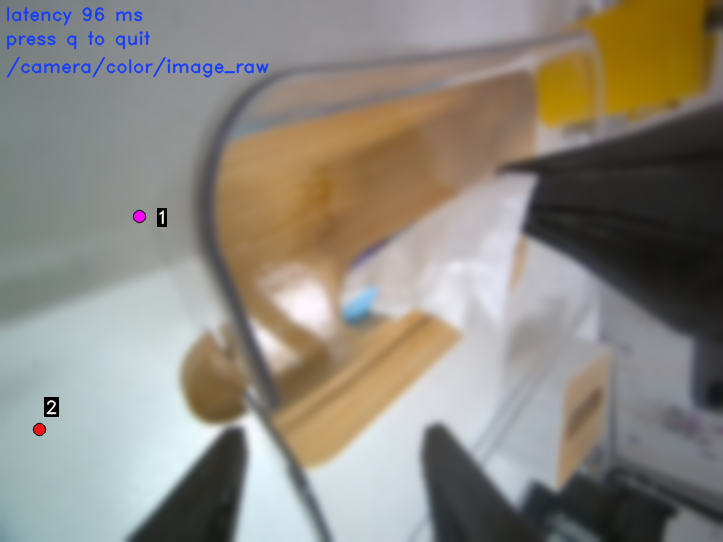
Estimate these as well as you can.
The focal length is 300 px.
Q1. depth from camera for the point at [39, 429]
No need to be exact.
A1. 11 cm

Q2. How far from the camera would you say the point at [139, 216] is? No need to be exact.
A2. 12 cm

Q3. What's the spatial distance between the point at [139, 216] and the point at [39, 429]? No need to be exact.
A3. 9 cm

